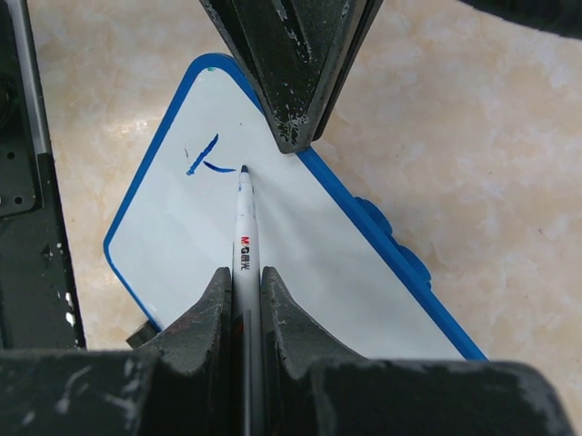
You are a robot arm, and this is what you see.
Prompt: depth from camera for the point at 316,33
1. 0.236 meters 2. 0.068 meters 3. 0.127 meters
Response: 3

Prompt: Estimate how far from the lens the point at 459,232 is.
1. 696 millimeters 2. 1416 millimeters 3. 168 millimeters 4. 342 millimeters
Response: 4

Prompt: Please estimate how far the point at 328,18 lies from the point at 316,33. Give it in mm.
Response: 6 millimeters

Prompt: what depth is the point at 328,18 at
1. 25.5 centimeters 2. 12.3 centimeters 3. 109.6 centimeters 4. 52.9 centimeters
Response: 2

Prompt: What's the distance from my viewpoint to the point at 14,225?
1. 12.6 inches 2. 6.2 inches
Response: 1

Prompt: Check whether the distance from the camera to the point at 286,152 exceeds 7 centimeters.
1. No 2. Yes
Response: 2

